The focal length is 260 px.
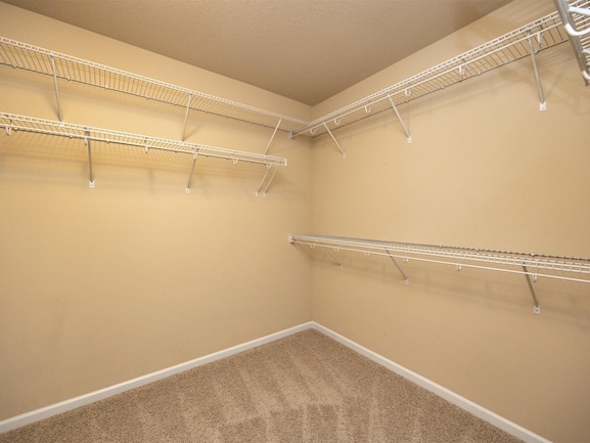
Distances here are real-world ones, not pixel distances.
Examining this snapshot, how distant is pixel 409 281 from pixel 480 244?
507 mm

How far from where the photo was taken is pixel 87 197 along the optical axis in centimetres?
158

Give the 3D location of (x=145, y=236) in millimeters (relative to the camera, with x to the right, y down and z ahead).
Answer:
(-1010, 104, 1777)

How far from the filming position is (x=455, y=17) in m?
1.48

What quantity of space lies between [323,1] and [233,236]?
162cm

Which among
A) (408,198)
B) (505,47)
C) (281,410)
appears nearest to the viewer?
(505,47)

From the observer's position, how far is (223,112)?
2.05 meters

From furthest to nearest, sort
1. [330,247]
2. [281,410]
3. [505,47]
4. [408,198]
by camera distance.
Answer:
[330,247], [408,198], [281,410], [505,47]

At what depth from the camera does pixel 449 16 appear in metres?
1.47

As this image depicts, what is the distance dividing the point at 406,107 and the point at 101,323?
243 centimetres

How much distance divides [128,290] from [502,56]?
8.38ft

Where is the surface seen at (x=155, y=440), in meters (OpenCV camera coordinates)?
(-0.72, 1.13, 1.36)

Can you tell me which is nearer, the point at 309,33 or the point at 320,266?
the point at 309,33

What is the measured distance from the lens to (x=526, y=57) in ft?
4.35

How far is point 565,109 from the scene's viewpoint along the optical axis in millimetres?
1225

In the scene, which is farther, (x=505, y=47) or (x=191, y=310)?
(x=191, y=310)

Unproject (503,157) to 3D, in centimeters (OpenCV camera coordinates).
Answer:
(110, -34, 140)

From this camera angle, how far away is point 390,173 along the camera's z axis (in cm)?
194

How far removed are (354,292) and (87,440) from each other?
6.12 ft

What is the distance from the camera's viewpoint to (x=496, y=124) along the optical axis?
1.43 metres

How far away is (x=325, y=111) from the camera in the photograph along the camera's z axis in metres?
2.47

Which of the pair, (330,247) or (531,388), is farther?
(330,247)

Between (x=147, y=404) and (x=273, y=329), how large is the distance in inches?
41.5
